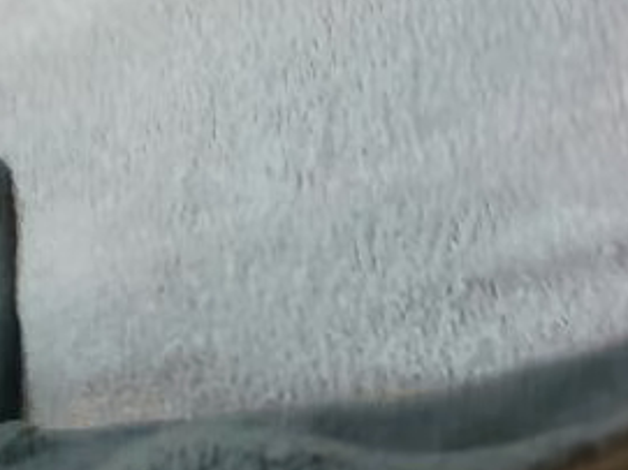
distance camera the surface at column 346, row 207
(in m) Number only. 0.499
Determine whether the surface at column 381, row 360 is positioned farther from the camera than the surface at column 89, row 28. no
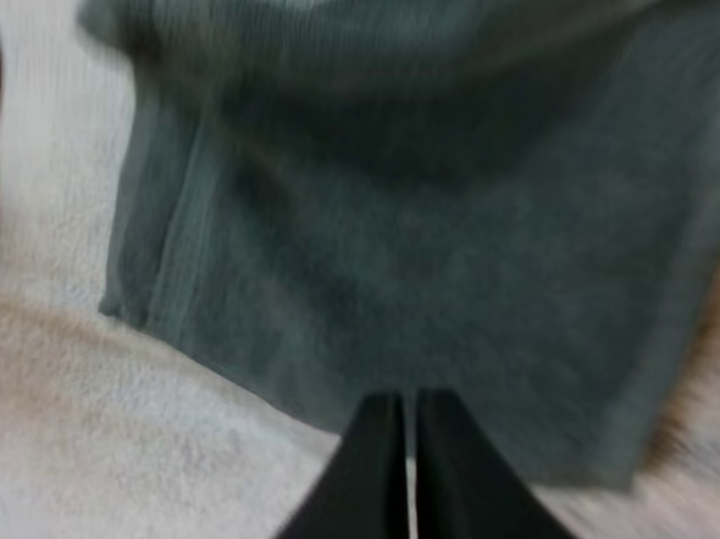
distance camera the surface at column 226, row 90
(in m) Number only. 0.353
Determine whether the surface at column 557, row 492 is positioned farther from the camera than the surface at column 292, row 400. no
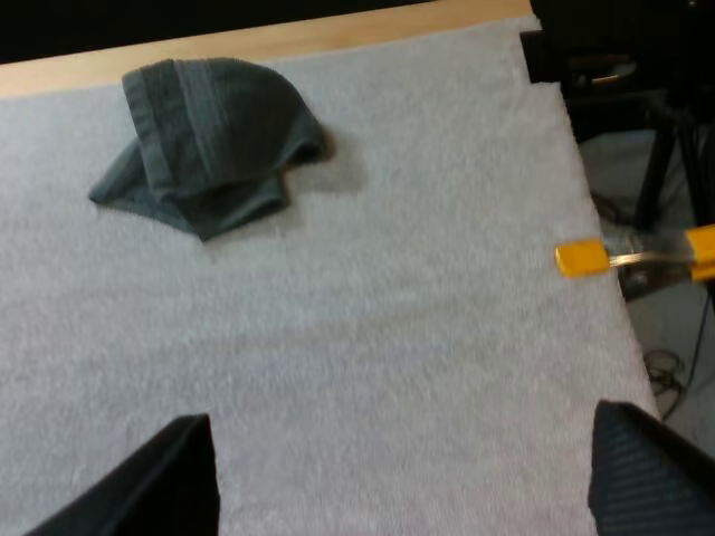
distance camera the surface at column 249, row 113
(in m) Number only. 0.533
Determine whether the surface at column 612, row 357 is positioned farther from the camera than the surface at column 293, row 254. no
